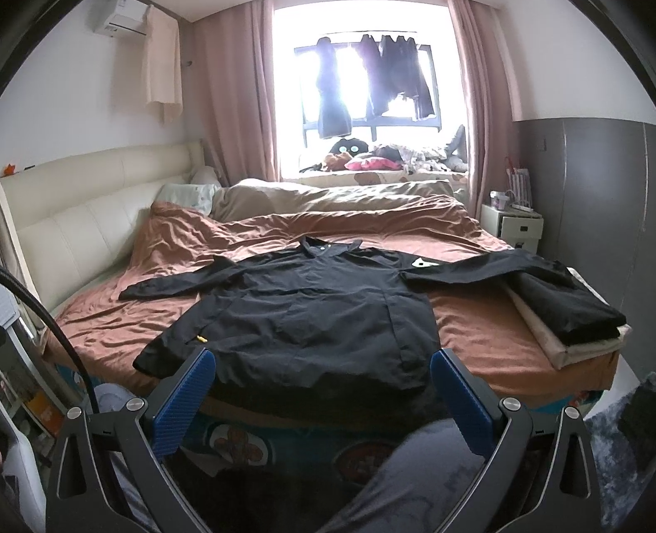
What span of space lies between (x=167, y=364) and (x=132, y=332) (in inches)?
9.82

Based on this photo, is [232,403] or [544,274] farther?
[544,274]

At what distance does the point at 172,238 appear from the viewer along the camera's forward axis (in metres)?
1.084

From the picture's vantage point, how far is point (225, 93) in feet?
5.318

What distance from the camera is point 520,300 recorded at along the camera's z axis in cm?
47.6

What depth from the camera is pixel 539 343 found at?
37.1cm

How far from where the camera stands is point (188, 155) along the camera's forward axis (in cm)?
176.3

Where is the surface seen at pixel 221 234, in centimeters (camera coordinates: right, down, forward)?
(-50.6, -15.8, 117.8)

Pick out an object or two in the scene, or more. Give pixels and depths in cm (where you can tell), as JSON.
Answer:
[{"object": "white nightstand", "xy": [514, 224], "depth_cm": 136.4}, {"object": "cream headboard", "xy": [84, 215]}, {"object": "brown bedspread", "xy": [485, 328], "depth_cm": 45.2}, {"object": "large black long-sleeved jacket", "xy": [310, 315], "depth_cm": 53.3}]

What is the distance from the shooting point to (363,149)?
7.524ft

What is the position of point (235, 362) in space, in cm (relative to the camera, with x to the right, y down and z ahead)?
(-15.1, 15.6, 39.0)

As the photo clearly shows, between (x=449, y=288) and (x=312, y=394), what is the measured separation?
442 mm

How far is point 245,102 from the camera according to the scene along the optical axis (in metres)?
1.656

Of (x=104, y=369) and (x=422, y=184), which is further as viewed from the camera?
(x=422, y=184)

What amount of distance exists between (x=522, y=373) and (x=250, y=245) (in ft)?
3.515

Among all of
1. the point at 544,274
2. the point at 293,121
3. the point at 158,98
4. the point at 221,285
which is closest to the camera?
the point at 544,274

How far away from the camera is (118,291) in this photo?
0.764 metres

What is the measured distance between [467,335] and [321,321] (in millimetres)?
292
